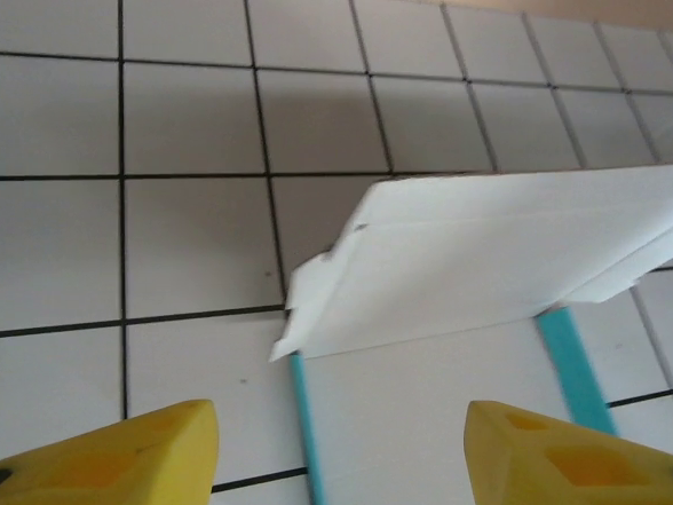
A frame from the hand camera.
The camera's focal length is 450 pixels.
<question>Along the viewing direction, how far away is the turquoise wall at (308, 439)?
(A) 6.7 centimeters (B) 3.3 centimeters (C) 13.4 centimeters (D) 26.9 centimeters</question>
<answer>(D) 26.9 centimeters</answer>
<question>Estimate, in the real 3D scene, the distance from the turquoise wall at (308, 439) to the spot at pixel (279, 178).
(A) 18.1 centimeters (B) 11.2 centimeters (C) 29.3 centimeters</question>
<answer>(A) 18.1 centimeters</answer>
<question>Calculate the distance from the spot at pixel (8, 0) to the spot at pixel (600, 484).
(A) 44.2 centimeters (B) 114.3 centimeters (C) 71.1 centimeters (D) 184.0 centimeters</question>
<answer>(A) 44.2 centimeters</answer>
